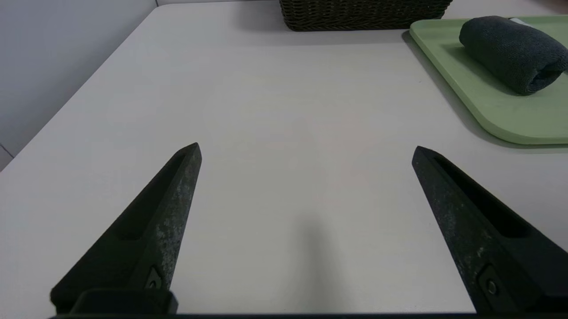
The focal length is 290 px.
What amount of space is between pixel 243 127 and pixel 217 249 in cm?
12.5

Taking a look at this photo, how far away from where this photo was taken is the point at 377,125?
271mm

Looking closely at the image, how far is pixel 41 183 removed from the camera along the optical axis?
0.762ft

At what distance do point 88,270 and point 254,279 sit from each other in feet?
0.40

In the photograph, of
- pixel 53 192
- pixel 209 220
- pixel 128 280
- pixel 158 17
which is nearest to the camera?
pixel 128 280

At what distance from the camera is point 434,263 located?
0.17 metres

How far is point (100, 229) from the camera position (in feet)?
0.66

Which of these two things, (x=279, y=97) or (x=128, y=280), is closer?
(x=128, y=280)

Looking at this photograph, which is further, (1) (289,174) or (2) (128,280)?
(1) (289,174)

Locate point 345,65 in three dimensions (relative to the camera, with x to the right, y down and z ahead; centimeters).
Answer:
(7.8, -12.0, 35.5)

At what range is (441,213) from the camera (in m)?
0.10

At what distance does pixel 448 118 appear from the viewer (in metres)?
0.28

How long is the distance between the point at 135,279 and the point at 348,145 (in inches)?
8.35

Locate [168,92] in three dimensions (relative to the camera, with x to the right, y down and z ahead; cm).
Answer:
(-13.0, -7.8, 32.5)

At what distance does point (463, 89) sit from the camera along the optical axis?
0.29 m

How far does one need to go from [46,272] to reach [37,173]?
10.5cm

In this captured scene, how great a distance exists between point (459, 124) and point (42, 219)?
1.169 ft

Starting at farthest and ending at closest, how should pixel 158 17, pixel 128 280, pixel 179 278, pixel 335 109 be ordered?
pixel 158 17
pixel 335 109
pixel 179 278
pixel 128 280

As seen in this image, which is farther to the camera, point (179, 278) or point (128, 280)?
point (179, 278)

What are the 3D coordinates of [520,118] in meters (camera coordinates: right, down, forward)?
(0.225, -0.041, 0.269)

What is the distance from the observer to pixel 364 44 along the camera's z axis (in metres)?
0.39

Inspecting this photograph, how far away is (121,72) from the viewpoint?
1.191 ft

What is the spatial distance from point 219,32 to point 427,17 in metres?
0.32
